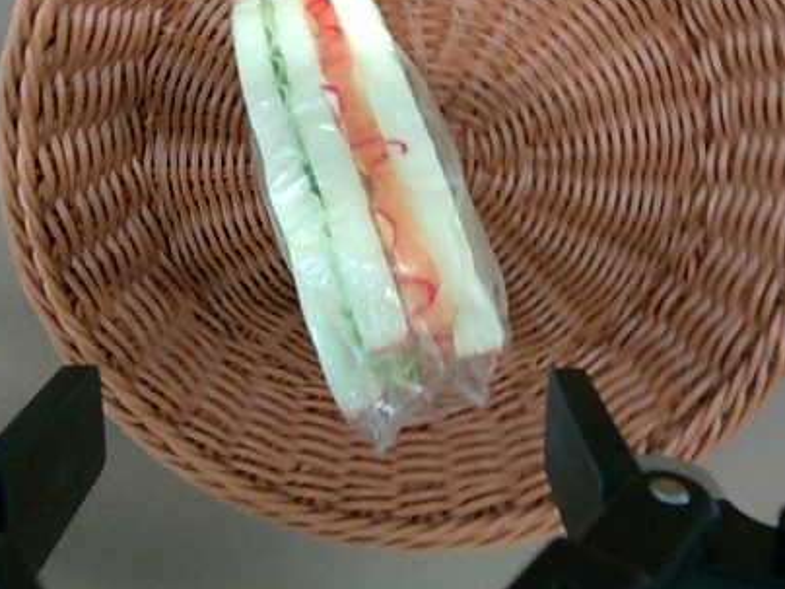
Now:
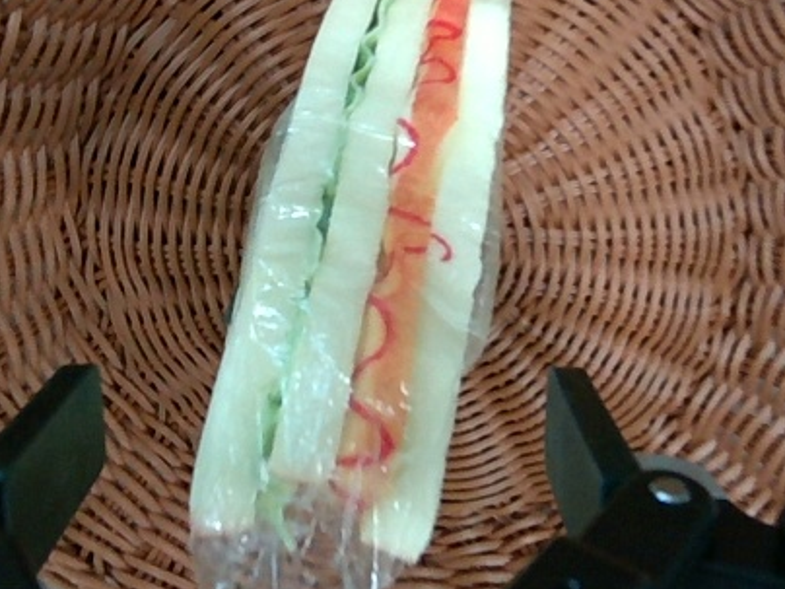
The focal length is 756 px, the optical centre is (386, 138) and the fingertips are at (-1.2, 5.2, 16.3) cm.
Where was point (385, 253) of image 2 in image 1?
[366, 177]
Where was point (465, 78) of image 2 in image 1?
[346, 27]
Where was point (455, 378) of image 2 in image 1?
[451, 218]
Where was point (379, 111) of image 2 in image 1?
[305, 90]
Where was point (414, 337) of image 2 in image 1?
[410, 213]
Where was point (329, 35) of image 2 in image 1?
[245, 66]
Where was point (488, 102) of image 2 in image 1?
[372, 32]
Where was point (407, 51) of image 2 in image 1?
[301, 38]
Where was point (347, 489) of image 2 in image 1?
[421, 330]
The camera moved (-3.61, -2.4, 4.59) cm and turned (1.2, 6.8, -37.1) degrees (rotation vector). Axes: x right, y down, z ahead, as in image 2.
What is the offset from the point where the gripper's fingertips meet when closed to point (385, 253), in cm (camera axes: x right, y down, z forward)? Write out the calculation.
Match in image 1: (366, 177)
Lens distortion: small
Without the rotation = (366, 177) rotated by (-1.2, -6.8, 37.1) degrees = (257, 144)
Shift in x = 257 - 385 = -128 px
Pixels from centre = 257 - 386 = -129 px
Depth = (focal length * move right - pixels from centre * move ahead) / shift = (756 * (-3.61) - (-129) * 4.59) / (-128) = (-2729.16 - (-592.11)) / (-128) = -2137.05 / (-128) = 16.7 cm
Right of the camera = (x - centre x) * depth / focal length = (385 - 386) * 16.7 / 756 = 0.0 cm
Down from the camera = (y - centre y) * depth / focal length = (253 - 138) * 16.7 / 756 = 2.5 cm
From the fingertips = (right, down, depth) - fingertips = (0.0, 2.5, 16.7) - (-1.2, 5.2, 16.3) = (1.2, -2.7, 0.4) cm
Between the fingers? no
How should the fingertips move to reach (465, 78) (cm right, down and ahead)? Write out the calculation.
Match in image 1: (346, 27)
Lens distortion: small
Without the rotation = (346, 27) rotated by (-1.2, -6.8, 37.1) degrees = (332, 12)
Shift in x = 332 - 465 = -133 px
Pixels from centre = 332 - 386 = -54 px
Depth = (focal length * move right - pixels from centre * move ahead) / shift = (756 * (-3.61) - (-54) * 4.59) / (-133) = (-2729.16 - (-247.86)) / (-133) = -2481.3 / (-133) = 18.7 cm
Right of the camera = (x - centre x) * depth / focal length = (465 - 386) * 18.7 / 756 = 2.0 cm
Down from the camera = (y - centre y) * depth / focal length = (78 - 138) * 18.7 / 756 = -1.5 cm
From the fingertips = (right, down, depth) - fingertips = (2.0, -1.5, 18.7) - (-1.2, 5.2, 16.3) = (3.2, -6.7, 2.4) cm
Between the fingers? no
